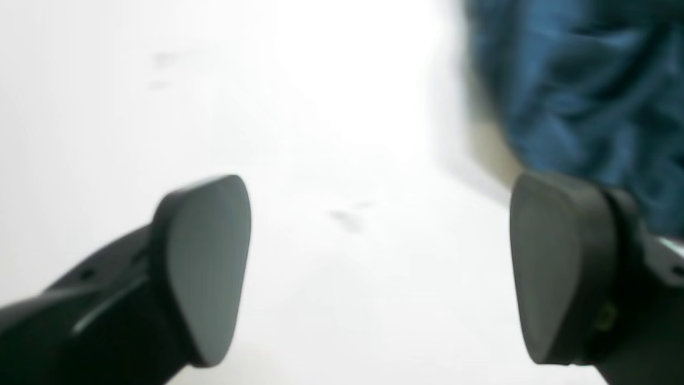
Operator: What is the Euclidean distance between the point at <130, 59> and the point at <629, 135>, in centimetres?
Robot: A string stretched from the point at <130, 59> to the point at <629, 135> would measure 24.5 centimetres.
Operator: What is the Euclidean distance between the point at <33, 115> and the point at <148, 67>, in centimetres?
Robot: A string stretched from the point at <33, 115> to the point at <148, 67> would measure 5.2 centimetres.
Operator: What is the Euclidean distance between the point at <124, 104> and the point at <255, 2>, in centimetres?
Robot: A string stretched from the point at <124, 104> to the point at <255, 2> would measure 8.7 centimetres.
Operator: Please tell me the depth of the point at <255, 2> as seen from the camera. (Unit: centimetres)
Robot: Seen from the camera, the point at <255, 2> lies at a depth of 25.1 centimetres.
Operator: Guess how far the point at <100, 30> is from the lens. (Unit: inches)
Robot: The point at <100, 30> sits 9.2 inches from the camera.
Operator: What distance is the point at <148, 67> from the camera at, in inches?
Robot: The camera sees the point at <148, 67> at a depth of 8.9 inches.
